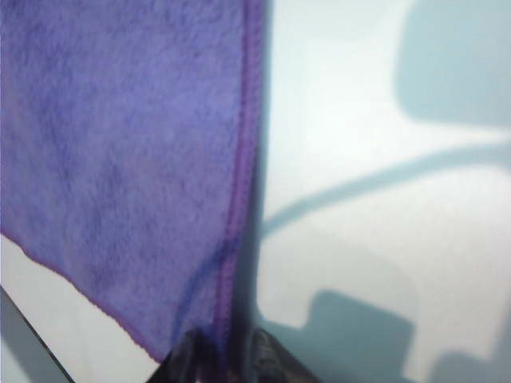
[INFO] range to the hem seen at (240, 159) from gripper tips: 0.045 metres
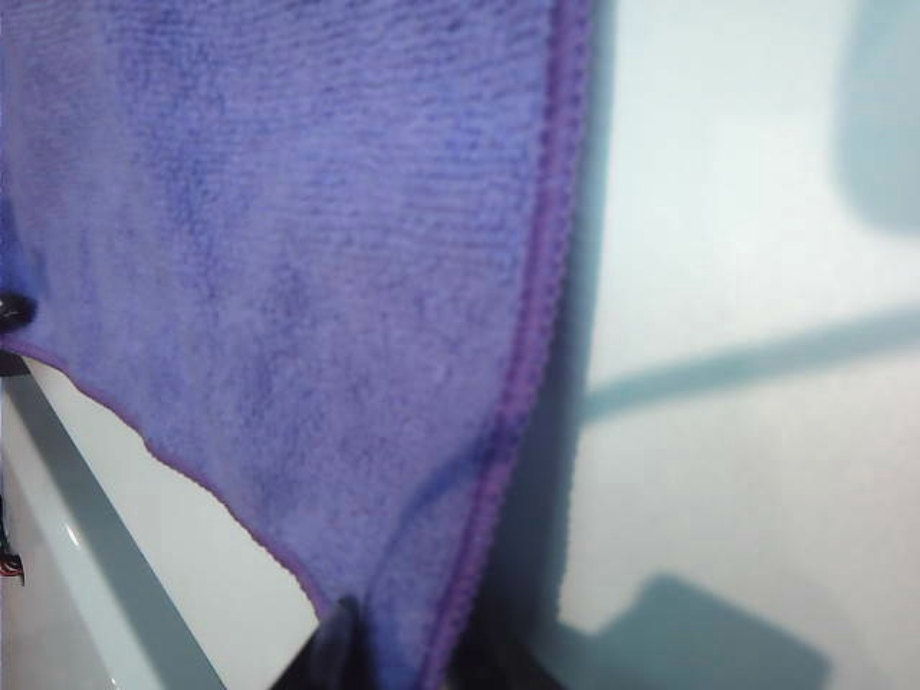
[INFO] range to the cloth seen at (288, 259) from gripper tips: 0.062 metres
